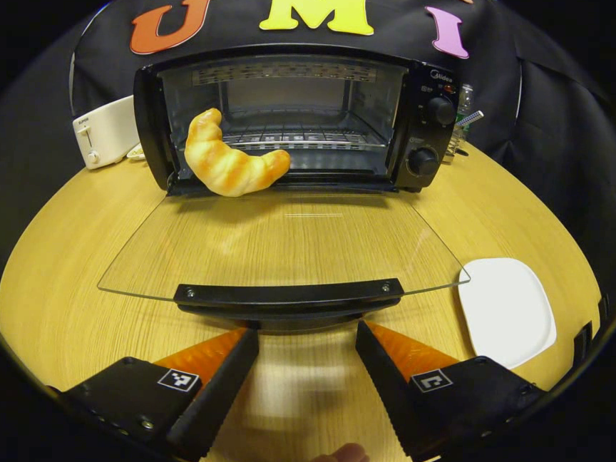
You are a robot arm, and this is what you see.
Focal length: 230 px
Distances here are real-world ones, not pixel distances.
Prompt: Pixel (159,115) is how far from pixel (366,326)? Tell me briefly.
Response: 27.5 centimeters

Prompt: From the camera, how far is pixel (212,184)? Answer in a sentence.
Response: It's roughly 19.2 centimeters from the lens.

Prompt: Pixel (366,326) vs pixel (371,174): is the first one nearer the camera? Return a boolean.
Response: true

Prompt: In this picture, how far from the camera is pixel (159,115)? Answer in a sentence.
Response: The camera is 16.3 centimeters from pixel (159,115).

Prompt: Depth estimate for pixel (437,153), please. Answer in a sentence.
Response: It's roughly 20.2 centimeters from the lens.

Prompt: At what distance from the camera does pixel (154,269) appear? Answer in a sentence.
Response: It's roughly 16.7 centimeters from the lens.

Prompt: How far does pixel (358,178) lie from the point of view of this shot? Answer in a sentence.
Response: I'd say 23.4 centimeters.

Prompt: Calculate the distance from pixel (212,184) to pixel (154,269). Answer in a sentence.
Response: They're about 10.4 centimeters apart.

